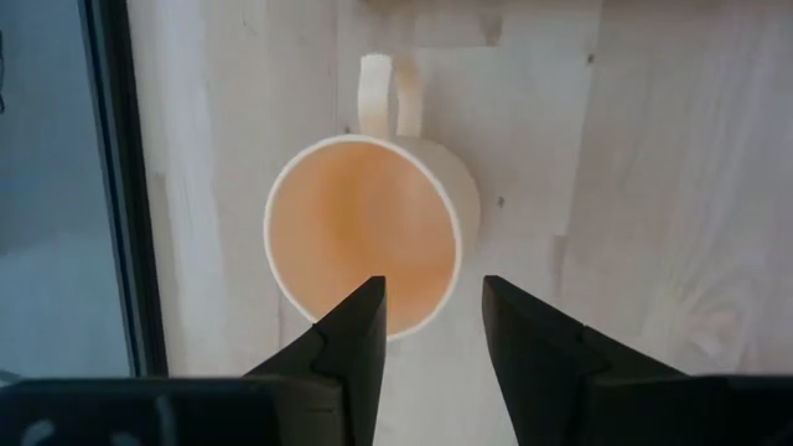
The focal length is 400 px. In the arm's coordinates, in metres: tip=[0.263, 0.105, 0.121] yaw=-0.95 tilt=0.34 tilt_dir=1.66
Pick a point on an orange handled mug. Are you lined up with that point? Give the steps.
Orange handled mug: pixel (369, 229)
Spot straight below the gripper: (464, 253)
Gap right in the picture: about -0.073 m
Gap up in the picture: about -0.009 m (measured in the arm's xy plane; from this camera angle, the point appears above the landing spot)
Picture right, in the arm's axes = (cos(yaw), sin(yaw)) = (cos(-0.95), sin(-0.95)) = (0.582, -0.813)
Picture up, in the arm's axes = (-sin(yaw), cos(yaw)) = (0.813, 0.582)
Move = gap right * picture right + gap up * picture up = -0.073 * (0.582, -0.813) + (-0.009) * (0.813, 0.582) = (-0.050, 0.054) m
New position = tip + move = (0.263, 0.105) + (-0.050, 0.054) = (0.213, 0.159) m
Distance to move = sqrt((-0.050)^2 + 0.054^2) = 0.074 m
Lined up (within 0.02 m)? 0.074 >= 0.02, so no
